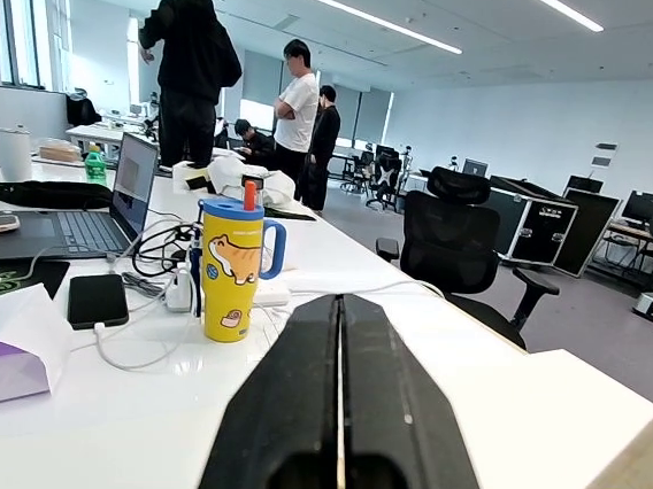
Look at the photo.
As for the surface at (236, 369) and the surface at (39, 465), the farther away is the surface at (236, 369).
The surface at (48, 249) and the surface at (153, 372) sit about 0.474 m from each other.
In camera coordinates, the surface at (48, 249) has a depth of 0.734 m.
